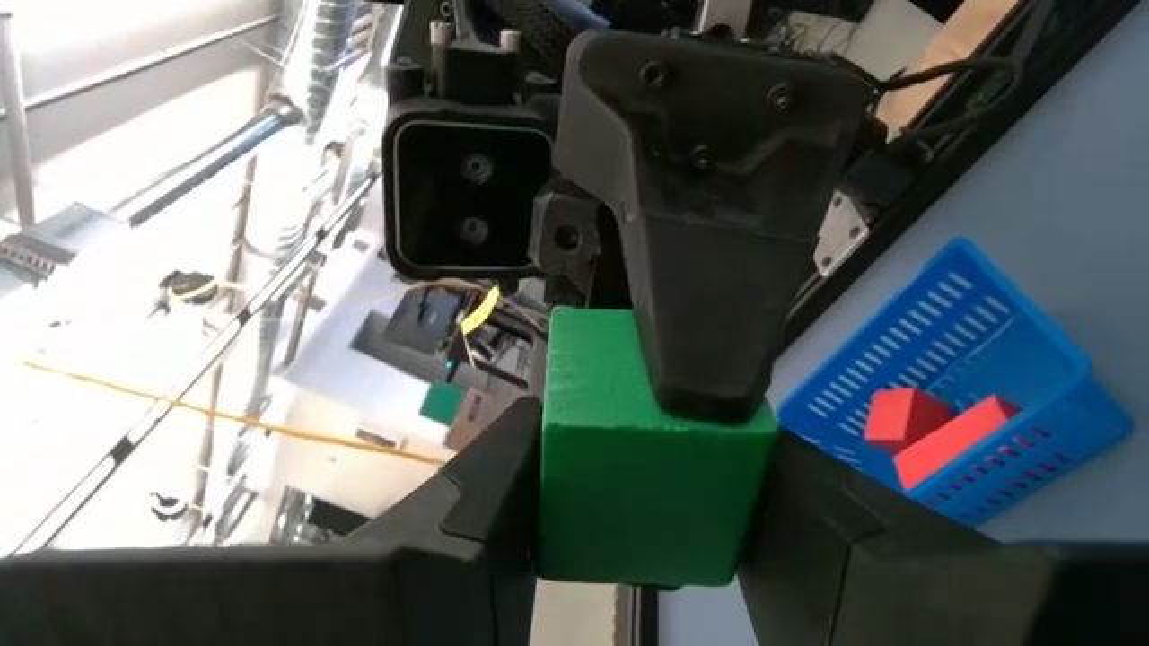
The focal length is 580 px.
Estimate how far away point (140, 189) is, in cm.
340.9
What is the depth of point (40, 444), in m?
3.113
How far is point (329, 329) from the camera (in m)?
4.821
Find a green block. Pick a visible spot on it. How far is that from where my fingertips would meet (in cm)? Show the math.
Where the fingertips would meet: at (633, 430), depth ≈ 11.0 cm
Green block: at (573, 521), depth ≈ 8.3 cm
Ahead = object depth − fingertip depth = 8.3 − 11.0 = -2.7 cm
Right of the fingertips ≈ -1.1 cm
Down from the fingertips ≈ 0.9 cm
Distance = √(ahead² + right² + down²) = √((-2.7)² + (-1.1)² + 0.9²) = 3.1 cm
